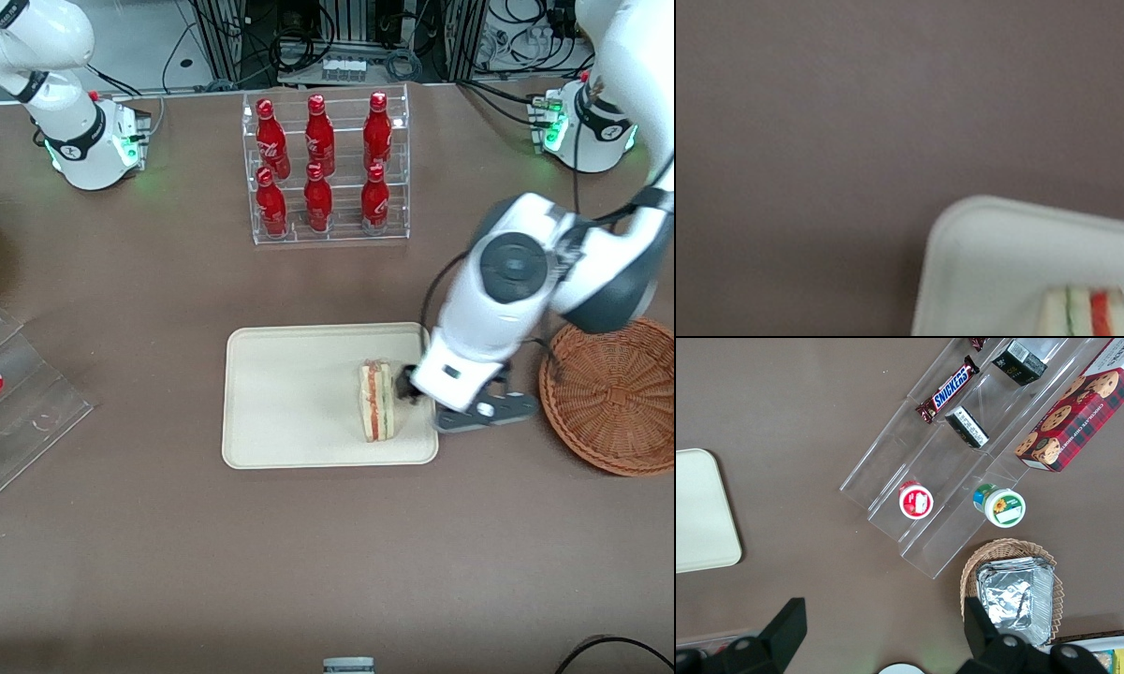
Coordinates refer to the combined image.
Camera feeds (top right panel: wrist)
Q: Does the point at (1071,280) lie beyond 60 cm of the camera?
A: No.
